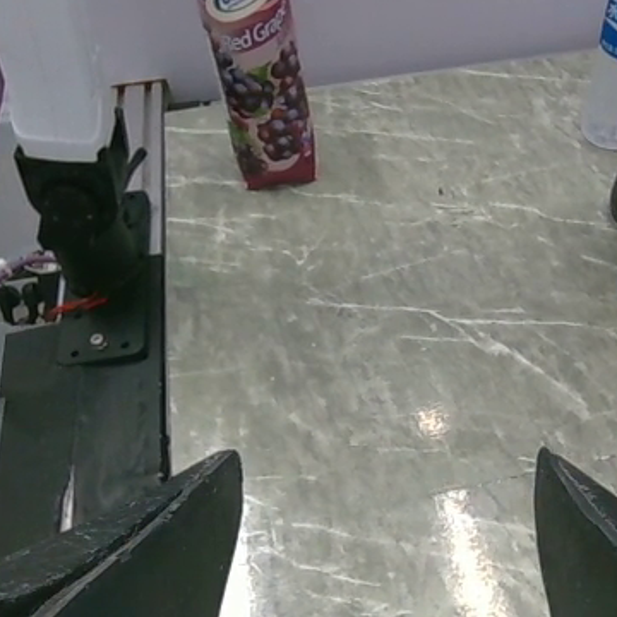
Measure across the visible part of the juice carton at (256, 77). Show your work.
True size ≈ 6.7 cm
Edges: (221, 85), (298, 68)
Apparent size = √((298 - 221)² + (85 - 68)²) = 79 px
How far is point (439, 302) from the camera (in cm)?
57.5
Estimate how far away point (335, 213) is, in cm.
63.8
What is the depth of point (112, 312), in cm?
55.9
